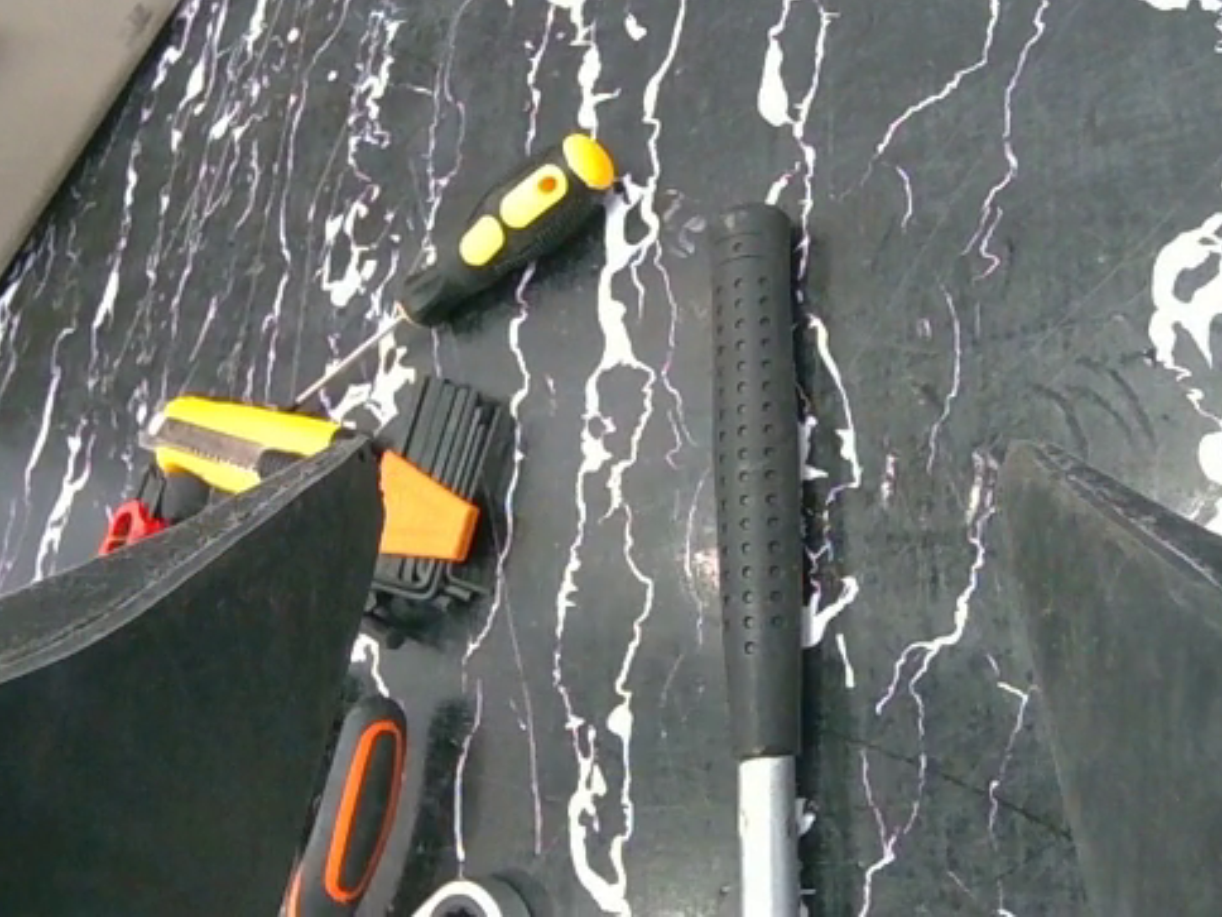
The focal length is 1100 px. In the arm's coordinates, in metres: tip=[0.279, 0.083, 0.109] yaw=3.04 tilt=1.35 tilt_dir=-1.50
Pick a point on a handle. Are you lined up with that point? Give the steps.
Handle: pixel (748, 236)
Going straight down, the gripper lands at: (983, 569)
Gap right in the picture ~ -0.043 m
Gap up in the picture ~ 0.083 m
Picture right, in the arm's axes = (cos(yaw), sin(yaw)) = (cos(3.04), sin(3.04)) = (-0.995, 0.101)
Picture up, in the arm's axes = (-sin(yaw), cos(yaw)) = (-0.101, -0.995)
Move = gap right * picture right + gap up * picture up = -0.043 * (-0.995, 0.101) + 0.083 * (-0.101, -0.995) = (0.034, -0.087) m
Target = tip + move = (0.279, 0.083) + (0.034, -0.087) = (0.313, -0.004) m
Distance to move = sqrt(0.034**2 + (-0.087)**2) = 0.093 m
Lined up (within 0.02 m)? 0.093 >= 0.02, so no
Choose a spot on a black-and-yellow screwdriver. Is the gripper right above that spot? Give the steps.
Black-and-yellow screwdriver: pixel (539, 203)
Going straight down, the gripper lands at: (983, 569)
Gap right in the picture ~ -0.107 m
Gap up in the picture ~ 0.111 m
Picture right, in the arm's axes = (cos(yaw), sin(yaw)) = (cos(3.04), sin(3.04)) = (-0.995, 0.101)
Picture up, in the arm's axes = (-sin(yaw), cos(yaw)) = (-0.101, -0.995)
Move = gap right * picture right + gap up * picture up = -0.107 * (-0.995, 0.101) + 0.111 * (-0.101, -0.995) = (0.095, -0.121) m
Target = tip + move = (0.279, 0.083) + (0.095, -0.121) = (0.374, -0.038) m
Distance to move = sqrt(0.095**2 + (-0.121)**2) = 0.154 m
Lined up (within 0.02 m)? 0.154 >= 0.02, so no
